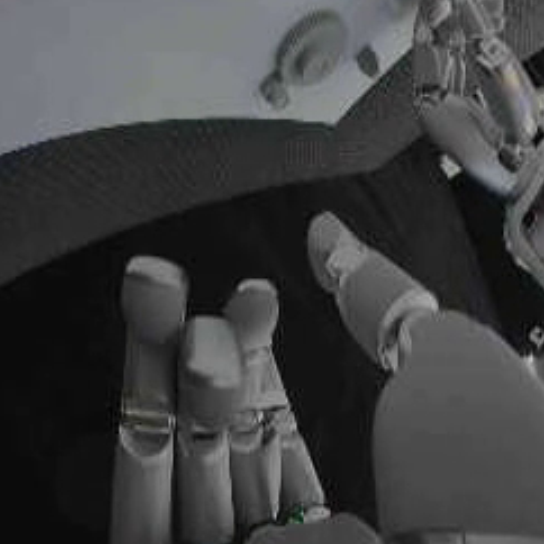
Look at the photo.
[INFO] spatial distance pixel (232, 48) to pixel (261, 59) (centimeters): 3
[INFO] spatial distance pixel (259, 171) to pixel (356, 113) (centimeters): 15
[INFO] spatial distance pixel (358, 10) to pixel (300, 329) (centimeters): 65
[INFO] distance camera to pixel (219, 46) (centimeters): 18
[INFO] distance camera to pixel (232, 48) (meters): 0.19
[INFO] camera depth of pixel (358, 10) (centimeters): 21
